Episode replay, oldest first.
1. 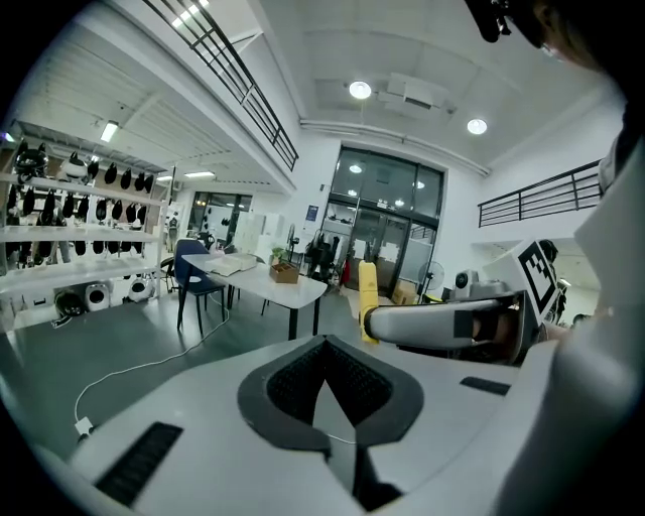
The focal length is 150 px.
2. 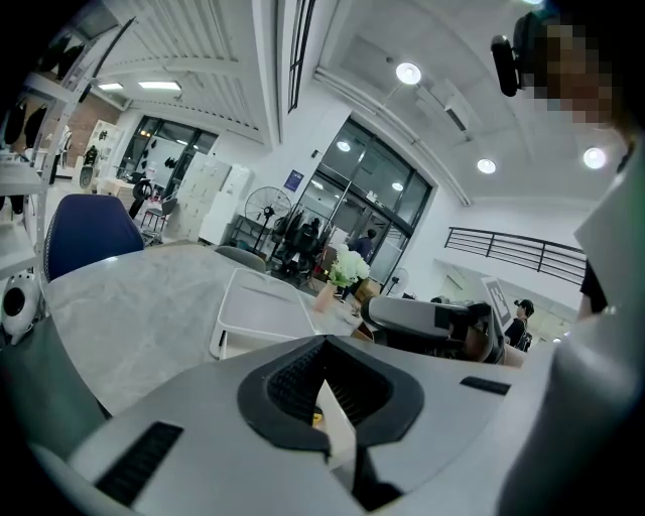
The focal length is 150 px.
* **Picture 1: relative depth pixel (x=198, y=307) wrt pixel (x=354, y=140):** -9 feet
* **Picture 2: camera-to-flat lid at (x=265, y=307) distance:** 1 foot
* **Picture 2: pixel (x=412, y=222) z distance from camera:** 15 feet
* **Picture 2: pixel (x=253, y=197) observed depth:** 10 feet
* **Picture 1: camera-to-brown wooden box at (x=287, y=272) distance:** 3 feet
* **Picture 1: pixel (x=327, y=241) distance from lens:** 14 feet
